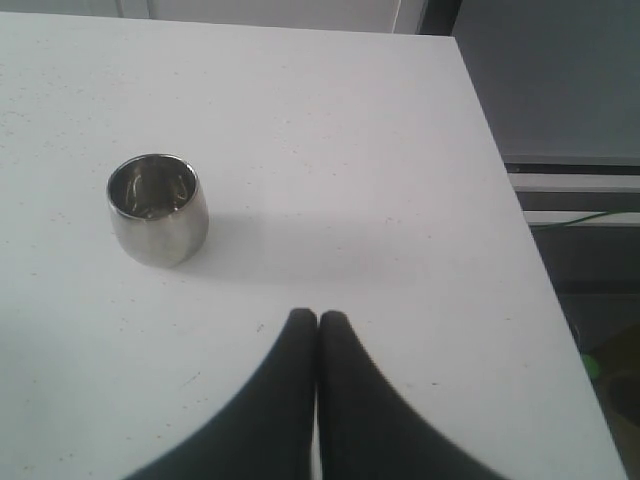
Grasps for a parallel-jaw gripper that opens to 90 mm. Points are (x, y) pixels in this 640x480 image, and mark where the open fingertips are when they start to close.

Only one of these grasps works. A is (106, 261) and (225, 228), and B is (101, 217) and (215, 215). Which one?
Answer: B

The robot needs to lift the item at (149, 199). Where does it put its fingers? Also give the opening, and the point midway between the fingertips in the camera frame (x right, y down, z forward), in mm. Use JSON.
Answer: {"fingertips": [[99, 223], [213, 195]], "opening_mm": 90, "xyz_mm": [-129, -8, 398]}

